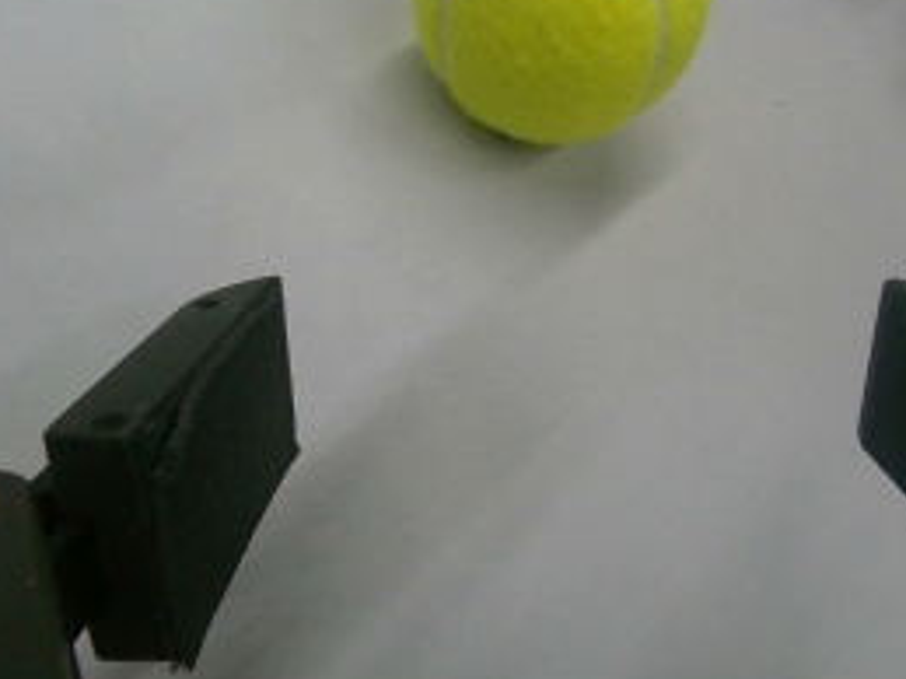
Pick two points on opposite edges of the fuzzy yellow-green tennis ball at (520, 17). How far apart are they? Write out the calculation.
Actual size ≈ 6.0 cm
Edges: (418, 17), (704, 17)
Size in pixels = 704 − 418 = 286 px
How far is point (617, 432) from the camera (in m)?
0.159
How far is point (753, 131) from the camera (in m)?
0.228
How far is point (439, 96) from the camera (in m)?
0.190
